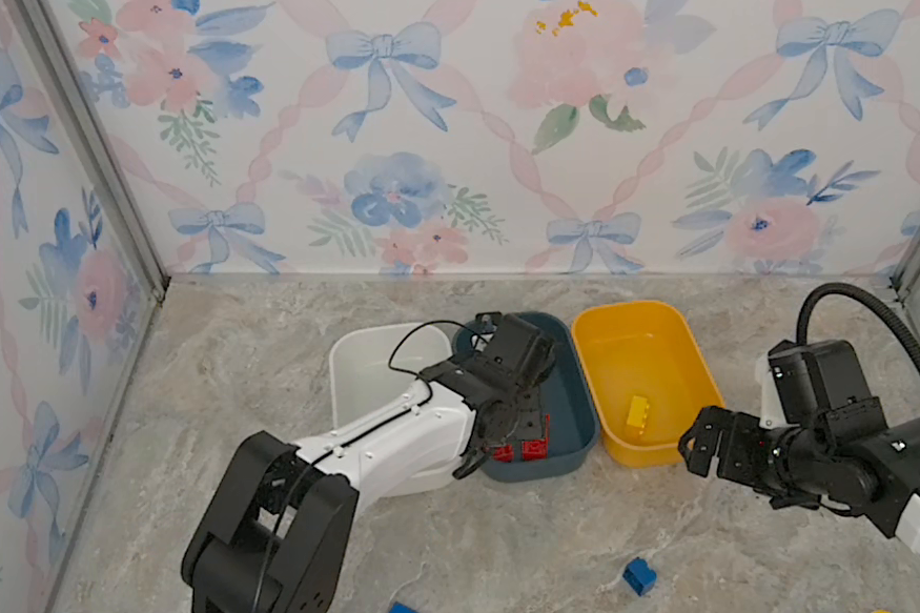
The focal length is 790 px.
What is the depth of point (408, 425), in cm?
63.0
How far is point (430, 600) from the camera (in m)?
0.908
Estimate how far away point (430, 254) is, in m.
1.236
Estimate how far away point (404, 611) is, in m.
0.893
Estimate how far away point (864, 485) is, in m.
0.559
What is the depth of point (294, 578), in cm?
51.1
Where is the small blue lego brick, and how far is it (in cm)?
(637, 572), 89.8 cm
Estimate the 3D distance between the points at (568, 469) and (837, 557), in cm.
33.8
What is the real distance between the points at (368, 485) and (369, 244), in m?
0.724
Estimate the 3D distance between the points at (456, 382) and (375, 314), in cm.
50.9
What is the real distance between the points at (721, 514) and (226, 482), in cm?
65.5
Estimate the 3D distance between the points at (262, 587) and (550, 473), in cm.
57.3
